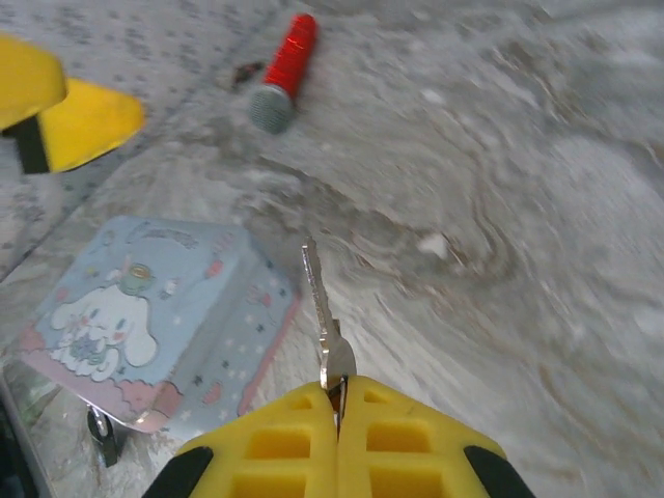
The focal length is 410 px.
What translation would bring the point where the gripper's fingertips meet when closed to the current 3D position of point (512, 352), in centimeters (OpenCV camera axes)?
(9.7, 2.1, 12.8)

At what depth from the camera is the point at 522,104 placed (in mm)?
332

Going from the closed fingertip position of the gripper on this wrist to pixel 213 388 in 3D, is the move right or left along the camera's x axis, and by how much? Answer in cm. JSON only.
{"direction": "left", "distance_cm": 7.3}

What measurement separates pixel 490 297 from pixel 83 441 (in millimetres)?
320

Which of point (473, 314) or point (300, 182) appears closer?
point (473, 314)

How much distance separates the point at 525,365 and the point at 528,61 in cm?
28.3

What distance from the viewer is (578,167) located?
27.3 cm

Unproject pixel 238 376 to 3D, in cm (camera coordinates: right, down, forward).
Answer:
(-6.1, 8.1, 25.9)

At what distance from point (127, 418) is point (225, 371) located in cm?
5.9

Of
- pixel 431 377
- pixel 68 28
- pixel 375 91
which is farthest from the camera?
pixel 68 28

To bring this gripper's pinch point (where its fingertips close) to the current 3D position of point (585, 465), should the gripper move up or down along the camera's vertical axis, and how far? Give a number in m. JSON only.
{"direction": "down", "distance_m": 0.061}

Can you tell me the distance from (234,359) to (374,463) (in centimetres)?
21.0

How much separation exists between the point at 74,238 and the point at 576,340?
22.45 inches

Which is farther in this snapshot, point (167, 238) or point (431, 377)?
point (167, 238)

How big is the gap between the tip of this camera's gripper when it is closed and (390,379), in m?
0.157

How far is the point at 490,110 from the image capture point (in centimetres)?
34.4

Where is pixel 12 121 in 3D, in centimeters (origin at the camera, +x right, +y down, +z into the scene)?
(-10.5, -4.2, 13.1)

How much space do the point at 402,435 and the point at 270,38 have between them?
0.719m

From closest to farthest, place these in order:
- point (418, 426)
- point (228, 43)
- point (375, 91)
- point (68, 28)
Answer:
point (418, 426) < point (375, 91) < point (68, 28) < point (228, 43)

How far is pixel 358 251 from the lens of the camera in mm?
311

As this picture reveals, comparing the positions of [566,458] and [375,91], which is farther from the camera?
[375,91]

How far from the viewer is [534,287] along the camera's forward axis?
237mm

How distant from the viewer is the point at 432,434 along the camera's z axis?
0.067 meters

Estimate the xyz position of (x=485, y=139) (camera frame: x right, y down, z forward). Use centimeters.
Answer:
(12.2, -8.9, 32.6)

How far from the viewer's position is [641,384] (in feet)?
0.618

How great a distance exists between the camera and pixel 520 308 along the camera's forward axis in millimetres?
233

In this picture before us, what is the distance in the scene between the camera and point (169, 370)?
216 mm
